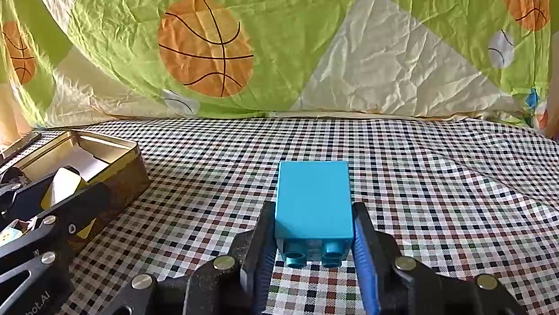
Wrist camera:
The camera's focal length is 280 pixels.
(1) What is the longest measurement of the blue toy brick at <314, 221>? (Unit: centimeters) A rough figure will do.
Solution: 4 cm end to end.
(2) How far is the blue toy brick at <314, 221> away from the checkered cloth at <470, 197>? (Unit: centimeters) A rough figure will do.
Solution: Roughly 23 cm.
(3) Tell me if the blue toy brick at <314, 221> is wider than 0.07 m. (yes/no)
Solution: no
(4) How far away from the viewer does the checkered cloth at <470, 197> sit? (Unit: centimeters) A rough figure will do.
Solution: 26 cm, roughly.
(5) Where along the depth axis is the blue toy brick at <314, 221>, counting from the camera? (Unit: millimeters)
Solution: About 106 mm from the camera.
